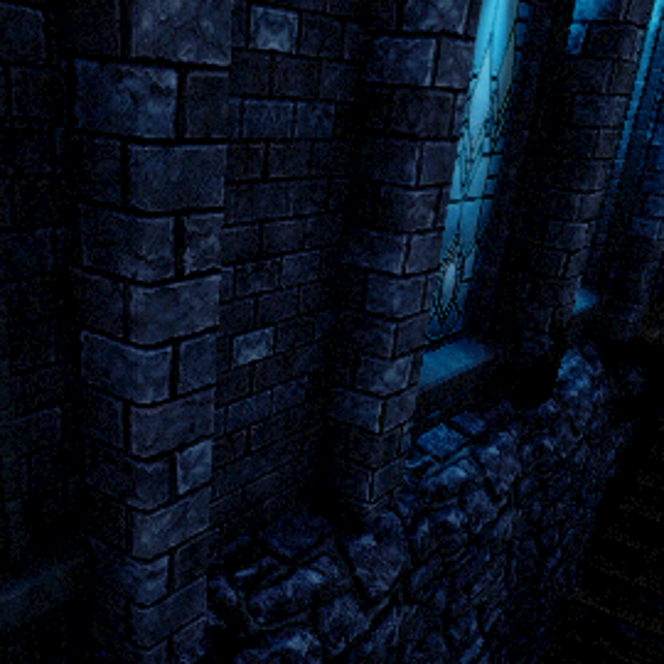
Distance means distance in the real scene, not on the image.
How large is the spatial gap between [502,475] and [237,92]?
166 inches

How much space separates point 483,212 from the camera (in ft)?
21.6

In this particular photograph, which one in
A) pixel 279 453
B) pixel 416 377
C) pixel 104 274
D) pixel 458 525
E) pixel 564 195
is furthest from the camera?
pixel 564 195

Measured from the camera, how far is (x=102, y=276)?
120 inches

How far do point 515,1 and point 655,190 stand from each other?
4.25 m

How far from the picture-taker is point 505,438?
7.03 metres

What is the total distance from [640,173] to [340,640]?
22.4ft

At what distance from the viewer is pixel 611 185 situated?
9205 millimetres

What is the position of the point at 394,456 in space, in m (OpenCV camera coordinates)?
(0.40, 0.84, 5.13)

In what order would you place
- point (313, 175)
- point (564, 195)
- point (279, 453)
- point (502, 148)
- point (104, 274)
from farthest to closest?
point (564, 195)
point (502, 148)
point (279, 453)
point (313, 175)
point (104, 274)

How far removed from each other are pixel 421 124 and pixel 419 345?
130 cm

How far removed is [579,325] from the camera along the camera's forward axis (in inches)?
352

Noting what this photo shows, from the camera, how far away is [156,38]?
2.74 metres

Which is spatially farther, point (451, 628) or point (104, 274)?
point (451, 628)

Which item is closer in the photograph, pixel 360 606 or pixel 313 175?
pixel 313 175

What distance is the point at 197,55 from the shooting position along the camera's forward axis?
9.55 ft

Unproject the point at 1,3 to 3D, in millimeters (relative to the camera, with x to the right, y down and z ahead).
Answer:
(-1087, -1042, 2718)

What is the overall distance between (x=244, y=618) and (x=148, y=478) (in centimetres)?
155

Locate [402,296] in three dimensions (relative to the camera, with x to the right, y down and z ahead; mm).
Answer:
(390, -168, 4664)

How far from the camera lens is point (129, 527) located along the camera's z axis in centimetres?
326

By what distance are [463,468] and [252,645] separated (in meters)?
2.74

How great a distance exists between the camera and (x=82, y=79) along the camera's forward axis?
290 cm

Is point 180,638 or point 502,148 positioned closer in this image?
point 180,638
